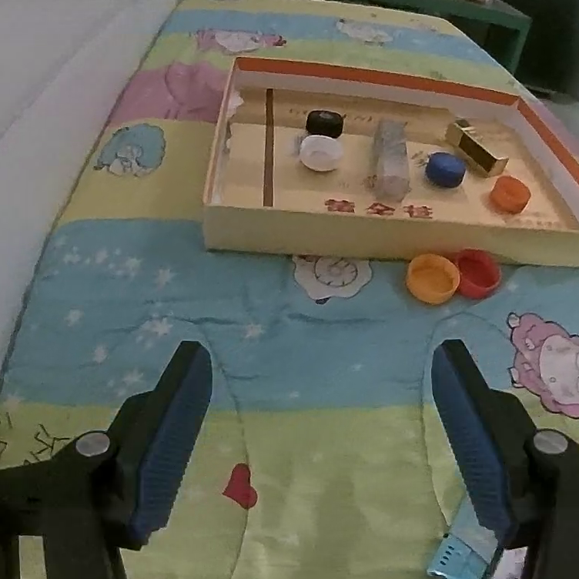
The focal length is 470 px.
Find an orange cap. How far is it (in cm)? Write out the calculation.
Location: (430, 274)
Endpoints: (407, 266), (455, 290)
Size in pixels = sqrt((455 - 407)^2 + (290 - 266)^2) = 54 px
Real size: about 3.2 cm
Depth = focal length * real size / size in pixels = 470 * 3.2 / 54 = 27.9 cm
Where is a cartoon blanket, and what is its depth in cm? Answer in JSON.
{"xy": [319, 497], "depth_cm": 16.9}
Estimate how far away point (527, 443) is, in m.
0.075
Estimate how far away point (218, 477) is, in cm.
16.8
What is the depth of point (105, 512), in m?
0.060
